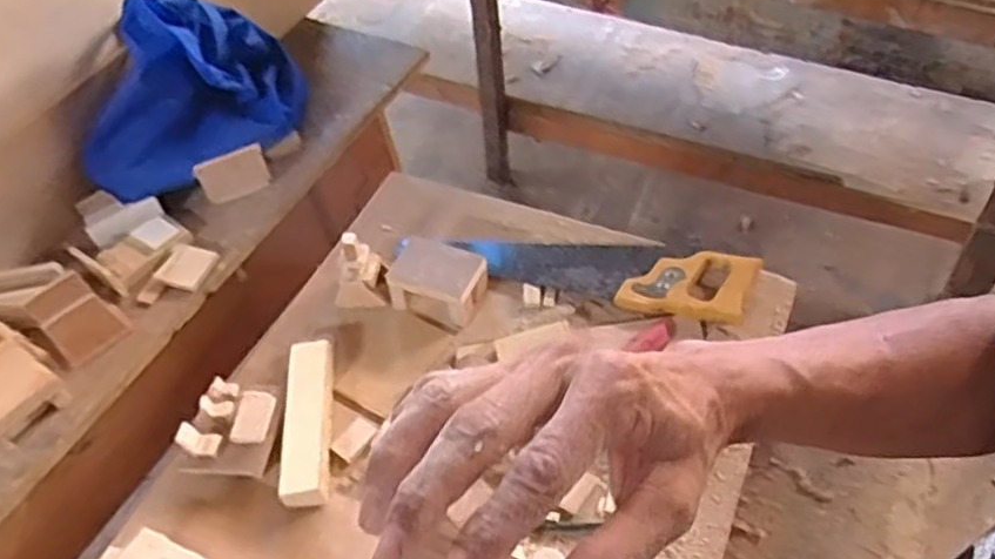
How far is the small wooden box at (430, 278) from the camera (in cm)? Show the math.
Endpoints: (390, 264), (480, 299)
True size ≈ 10.7 cm
Size in the image = √((480 − 390)² + (299 − 264)²) = 97 px
Focal length ≈ 810 px
Distance = focal length × true size ÷ size in the image = 810 × 10.7 ÷ 97 = 89.4 cm
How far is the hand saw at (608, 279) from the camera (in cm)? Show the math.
Endpoints: (452, 245), (755, 281)
True size ≈ 35.0 cm
Size in the image = √((755 − 452)² + (281 − 245)²) = 305 px
Distance = focal length × true size ÷ size in the image = 810 × 35.0 ÷ 305 = 93.0 cm
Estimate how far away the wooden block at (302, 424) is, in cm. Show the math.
Endpoints: (309, 341), (302, 509)
True size ≈ 16.5 cm
Size in the image = √((309 − 302)² + (509 − 341)²) = 168 px
Distance = focal length × true size ÷ size in the image = 810 × 16.5 ÷ 168 = 79.6 cm
